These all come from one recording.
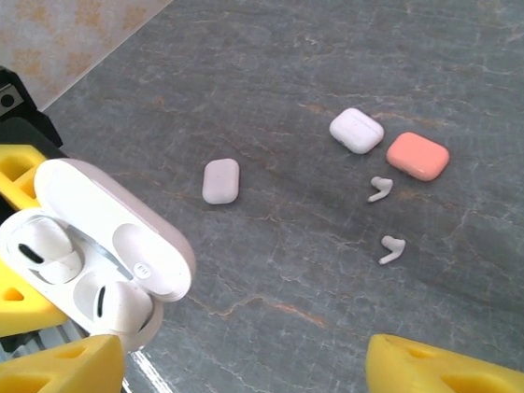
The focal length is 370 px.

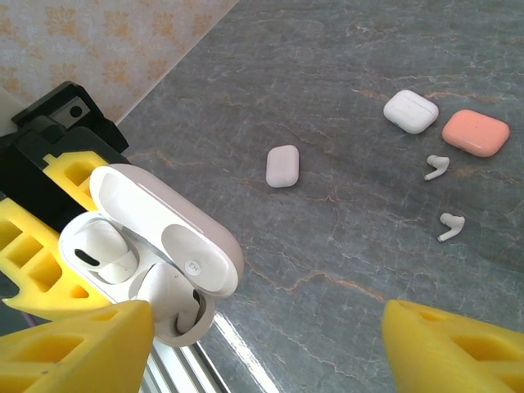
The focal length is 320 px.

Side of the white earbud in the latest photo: right.
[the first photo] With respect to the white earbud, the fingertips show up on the left side of the frame.
